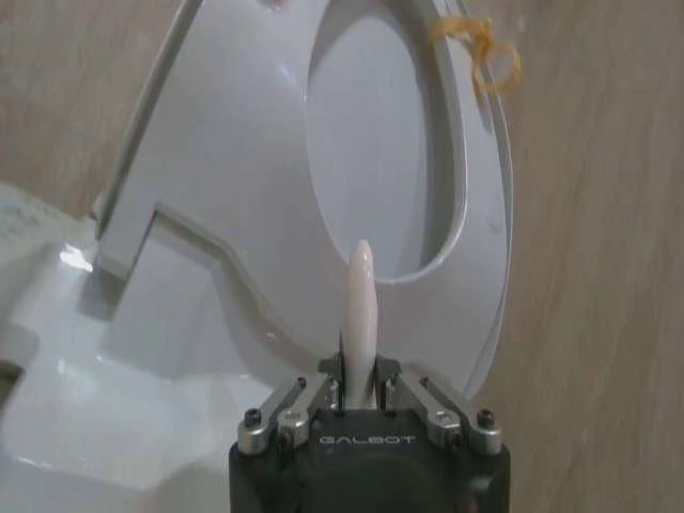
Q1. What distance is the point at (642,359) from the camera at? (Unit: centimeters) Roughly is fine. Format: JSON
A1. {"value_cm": 51}

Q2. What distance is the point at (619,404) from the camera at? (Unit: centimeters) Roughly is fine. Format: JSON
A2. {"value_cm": 52}

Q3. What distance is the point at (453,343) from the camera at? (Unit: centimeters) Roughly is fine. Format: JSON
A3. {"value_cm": 38}

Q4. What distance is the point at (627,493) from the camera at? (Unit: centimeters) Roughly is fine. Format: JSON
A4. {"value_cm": 48}

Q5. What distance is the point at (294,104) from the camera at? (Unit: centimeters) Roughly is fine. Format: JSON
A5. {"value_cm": 27}

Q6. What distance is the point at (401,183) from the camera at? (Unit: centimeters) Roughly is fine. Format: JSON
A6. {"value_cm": 42}

